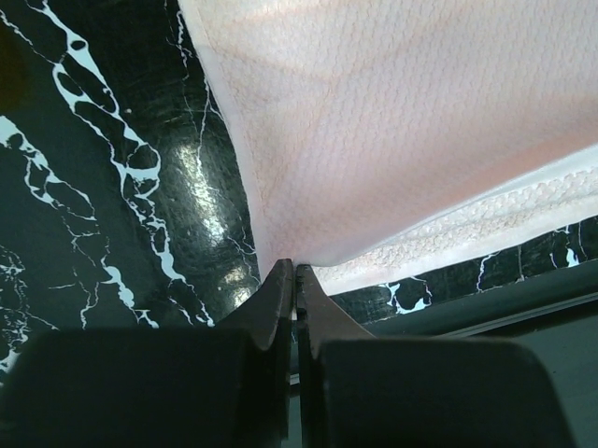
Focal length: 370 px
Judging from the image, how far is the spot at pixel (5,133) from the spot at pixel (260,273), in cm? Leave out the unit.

15.5

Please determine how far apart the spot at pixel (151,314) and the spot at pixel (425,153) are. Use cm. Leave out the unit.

18.6

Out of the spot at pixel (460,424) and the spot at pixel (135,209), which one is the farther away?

spot at pixel (135,209)

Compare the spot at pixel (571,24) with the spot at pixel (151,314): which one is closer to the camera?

spot at pixel (571,24)

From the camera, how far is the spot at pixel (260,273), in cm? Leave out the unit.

22.1

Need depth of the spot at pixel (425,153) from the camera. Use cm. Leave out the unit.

19.1

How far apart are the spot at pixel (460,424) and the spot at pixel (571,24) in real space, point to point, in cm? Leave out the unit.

22.7

